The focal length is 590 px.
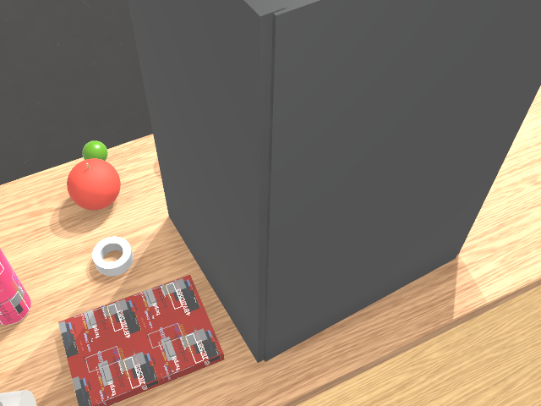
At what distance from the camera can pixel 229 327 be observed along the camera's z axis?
2.539 feet

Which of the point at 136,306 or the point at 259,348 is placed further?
the point at 136,306

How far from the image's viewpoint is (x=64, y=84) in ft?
3.798

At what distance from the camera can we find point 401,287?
2.674ft

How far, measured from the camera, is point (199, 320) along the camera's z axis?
75.8 cm

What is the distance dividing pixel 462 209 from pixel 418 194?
125 millimetres

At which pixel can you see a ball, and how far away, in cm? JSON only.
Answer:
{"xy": [95, 150], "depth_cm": 91.8}

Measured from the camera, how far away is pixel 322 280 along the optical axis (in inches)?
26.01

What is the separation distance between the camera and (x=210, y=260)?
0.752 m

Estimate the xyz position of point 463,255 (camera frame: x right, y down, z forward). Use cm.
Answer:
(27.4, 7.5, 85.3)

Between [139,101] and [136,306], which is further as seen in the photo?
[139,101]

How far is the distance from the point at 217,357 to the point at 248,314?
0.301 ft

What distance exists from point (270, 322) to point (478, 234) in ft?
1.247

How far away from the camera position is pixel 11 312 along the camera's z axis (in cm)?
74.6

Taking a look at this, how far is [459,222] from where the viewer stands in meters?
0.756

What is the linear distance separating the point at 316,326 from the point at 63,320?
32.6 cm

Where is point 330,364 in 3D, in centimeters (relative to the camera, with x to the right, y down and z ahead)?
(7.5, 20.3, 74.7)
